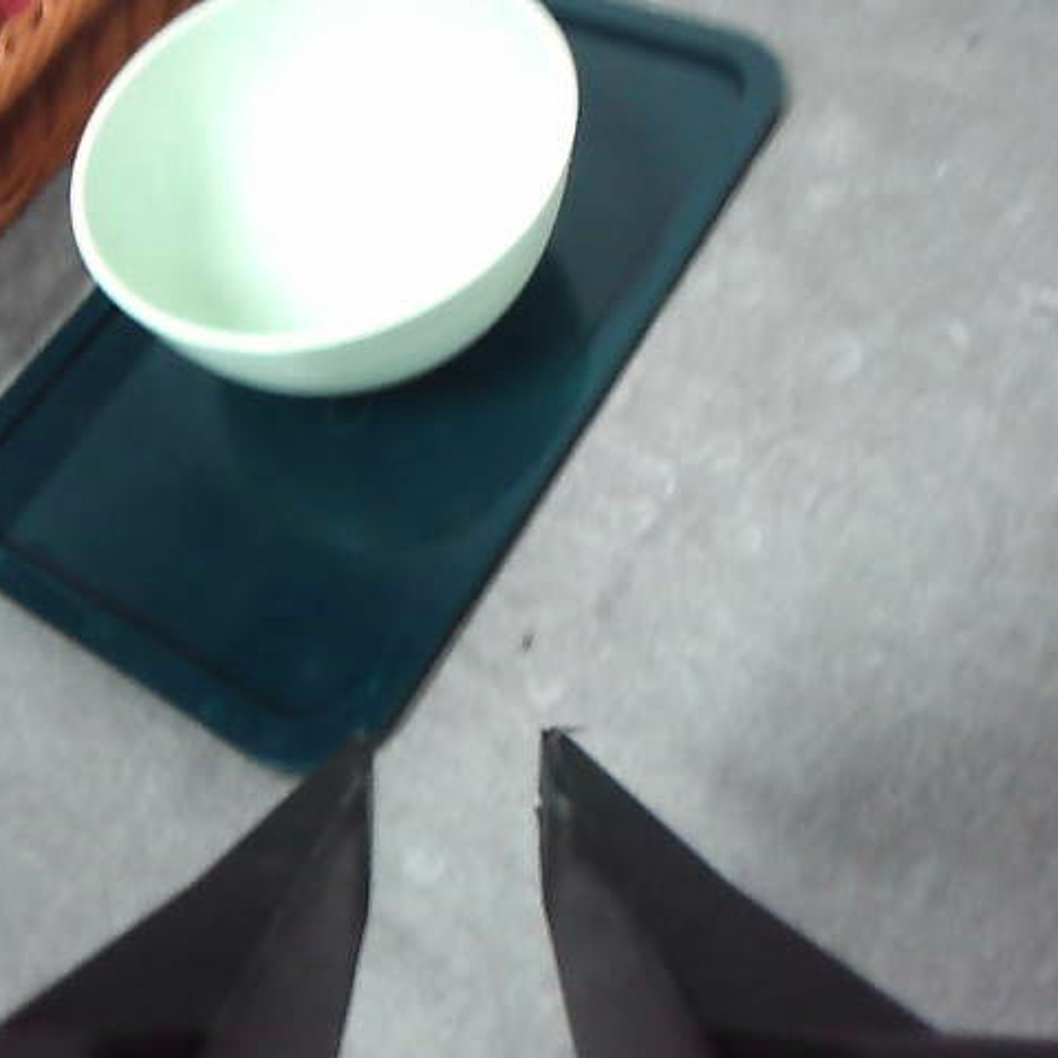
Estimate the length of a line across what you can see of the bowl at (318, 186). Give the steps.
True size ≈ 12.4 cm
Edges: (71, 197), (560, 197)
Apparent size = 560 - 71 = 489 px
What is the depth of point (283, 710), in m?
0.25
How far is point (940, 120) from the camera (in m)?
0.30
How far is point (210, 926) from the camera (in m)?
0.08
